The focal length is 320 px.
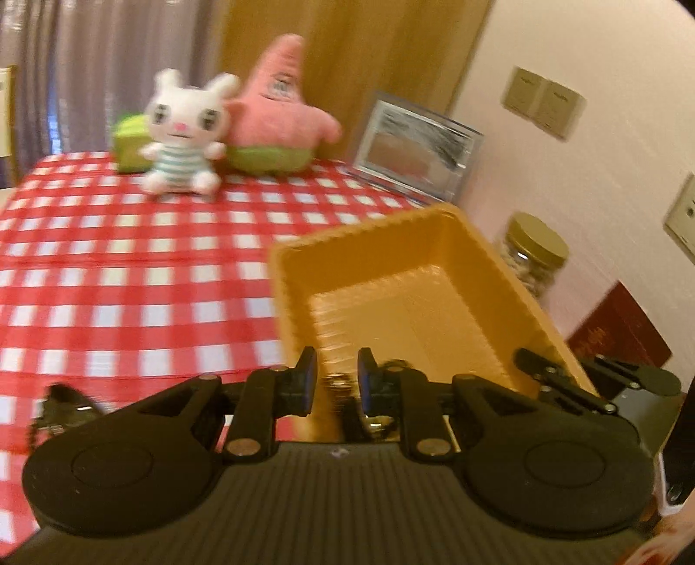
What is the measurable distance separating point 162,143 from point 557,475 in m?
0.494

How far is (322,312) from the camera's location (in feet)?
1.085

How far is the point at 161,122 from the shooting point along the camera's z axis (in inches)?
13.92

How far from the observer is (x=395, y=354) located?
0.970 feet

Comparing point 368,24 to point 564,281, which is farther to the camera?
point 368,24

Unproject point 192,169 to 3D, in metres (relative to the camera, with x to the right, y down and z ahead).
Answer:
(-0.206, -0.148, 0.404)

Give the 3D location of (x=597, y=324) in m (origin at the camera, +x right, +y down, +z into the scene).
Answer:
(0.267, 0.050, 0.254)

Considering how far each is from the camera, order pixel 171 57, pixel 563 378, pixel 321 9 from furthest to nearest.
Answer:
pixel 171 57 → pixel 321 9 → pixel 563 378

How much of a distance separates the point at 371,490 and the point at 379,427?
0.185 meters

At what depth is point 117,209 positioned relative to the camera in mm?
364

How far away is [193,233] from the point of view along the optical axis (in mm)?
376

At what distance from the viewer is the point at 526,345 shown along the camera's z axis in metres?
0.234

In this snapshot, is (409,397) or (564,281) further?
(564,281)

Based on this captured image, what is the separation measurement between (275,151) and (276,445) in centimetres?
47.3

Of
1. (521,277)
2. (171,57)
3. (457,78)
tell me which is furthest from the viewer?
(171,57)

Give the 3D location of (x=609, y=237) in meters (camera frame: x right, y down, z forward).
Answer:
(0.384, -0.054, 0.339)

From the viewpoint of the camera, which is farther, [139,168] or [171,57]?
[171,57]

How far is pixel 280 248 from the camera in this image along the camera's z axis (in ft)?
1.020

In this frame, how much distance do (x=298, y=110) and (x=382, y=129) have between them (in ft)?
0.555

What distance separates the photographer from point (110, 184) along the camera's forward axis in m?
0.399

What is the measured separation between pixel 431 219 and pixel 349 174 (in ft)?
0.994

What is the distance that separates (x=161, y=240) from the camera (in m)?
0.350

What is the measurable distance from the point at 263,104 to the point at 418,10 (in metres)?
0.363
